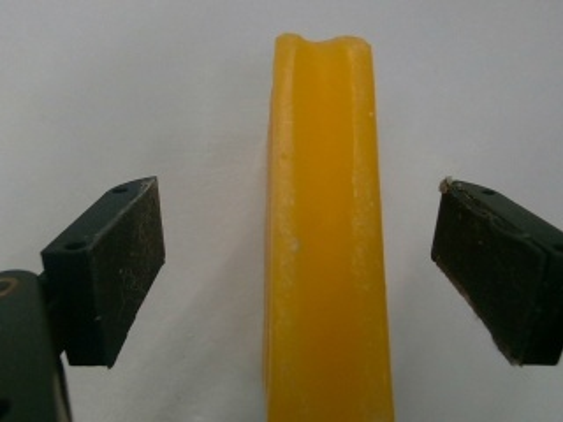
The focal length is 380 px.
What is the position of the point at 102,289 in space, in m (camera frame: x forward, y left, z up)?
(0.075, 0.035, -0.015)

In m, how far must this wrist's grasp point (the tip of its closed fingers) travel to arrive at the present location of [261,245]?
0.063

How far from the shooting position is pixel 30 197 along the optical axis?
0.543ft

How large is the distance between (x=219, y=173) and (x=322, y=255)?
88 millimetres

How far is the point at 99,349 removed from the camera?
0.075 m

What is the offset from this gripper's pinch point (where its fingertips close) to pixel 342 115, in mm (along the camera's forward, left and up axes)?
(3, -15, 23)

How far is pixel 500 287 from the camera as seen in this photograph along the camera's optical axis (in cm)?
8.1

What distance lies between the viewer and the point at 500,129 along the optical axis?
188mm

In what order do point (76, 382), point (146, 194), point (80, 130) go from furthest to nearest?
1. point (80, 130)
2. point (76, 382)
3. point (146, 194)

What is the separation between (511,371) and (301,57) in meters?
0.151

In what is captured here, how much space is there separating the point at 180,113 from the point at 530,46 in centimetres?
18.4

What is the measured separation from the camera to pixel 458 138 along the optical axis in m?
0.186

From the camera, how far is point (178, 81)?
184mm

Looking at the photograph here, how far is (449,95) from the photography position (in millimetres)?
191

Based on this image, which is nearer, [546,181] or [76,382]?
[76,382]

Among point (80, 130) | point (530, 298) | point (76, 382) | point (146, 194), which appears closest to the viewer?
point (530, 298)

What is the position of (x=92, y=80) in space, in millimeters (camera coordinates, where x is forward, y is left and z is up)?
(181, 91, 63)

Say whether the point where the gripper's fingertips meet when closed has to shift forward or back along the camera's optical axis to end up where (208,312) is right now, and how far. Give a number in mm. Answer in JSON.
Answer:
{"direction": "forward", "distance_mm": 51}

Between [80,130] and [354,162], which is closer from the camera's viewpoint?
[354,162]

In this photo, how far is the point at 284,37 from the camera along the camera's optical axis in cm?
11.8

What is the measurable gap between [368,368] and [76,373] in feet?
0.394

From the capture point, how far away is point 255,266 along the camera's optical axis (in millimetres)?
164

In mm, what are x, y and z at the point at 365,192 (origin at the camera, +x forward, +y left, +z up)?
(105, -23, 5)

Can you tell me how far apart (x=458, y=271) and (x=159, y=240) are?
8.0 cm

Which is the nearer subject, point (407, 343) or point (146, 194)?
point (146, 194)

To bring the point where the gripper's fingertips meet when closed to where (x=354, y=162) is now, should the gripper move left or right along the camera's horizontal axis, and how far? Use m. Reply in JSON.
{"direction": "right", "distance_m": 0.018}

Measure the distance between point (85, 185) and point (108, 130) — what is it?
0.028 metres
